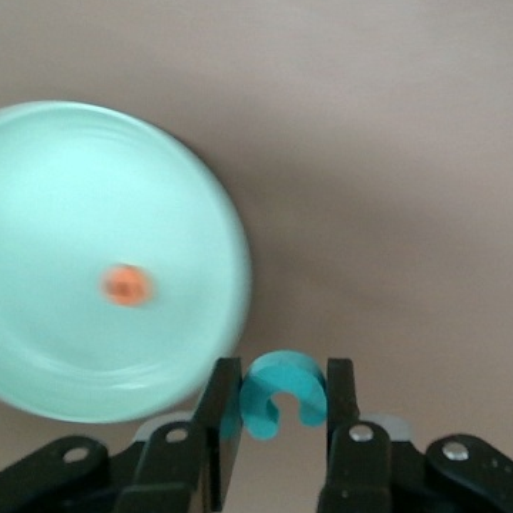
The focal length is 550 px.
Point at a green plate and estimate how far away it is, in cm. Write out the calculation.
Location: (47, 195)
Edge pixels: (76, 103), (76, 421)
Size in the image = 421 − 103 = 318 px
True size ≈ 19.4 cm
Depth = focal length × true size / size in the image = 550 × 19.4 / 318 = 33.6 cm
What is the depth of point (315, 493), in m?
0.370
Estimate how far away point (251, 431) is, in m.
0.148
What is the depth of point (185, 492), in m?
0.091
